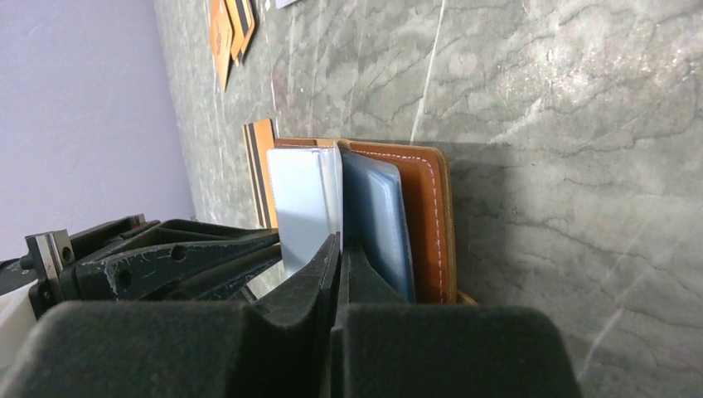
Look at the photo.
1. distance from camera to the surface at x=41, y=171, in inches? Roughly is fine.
23 in
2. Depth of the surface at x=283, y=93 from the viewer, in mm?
213 mm
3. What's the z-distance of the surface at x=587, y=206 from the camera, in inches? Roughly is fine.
3 in
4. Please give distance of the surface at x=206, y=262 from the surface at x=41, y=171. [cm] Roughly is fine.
58 cm
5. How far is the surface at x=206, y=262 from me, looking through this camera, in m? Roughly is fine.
0.19 m
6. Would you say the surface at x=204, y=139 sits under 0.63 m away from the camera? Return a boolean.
true
